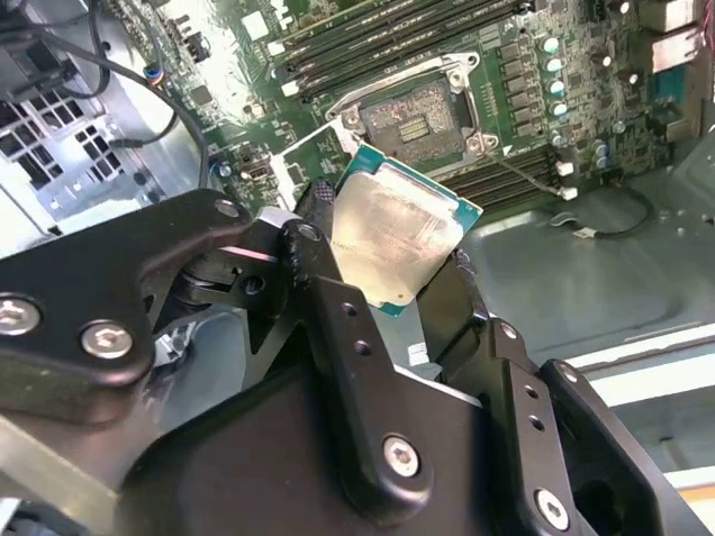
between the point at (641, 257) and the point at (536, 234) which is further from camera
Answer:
The point at (536, 234)
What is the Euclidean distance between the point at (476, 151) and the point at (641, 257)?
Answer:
~121 mm
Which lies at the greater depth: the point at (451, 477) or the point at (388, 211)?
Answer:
The point at (388, 211)
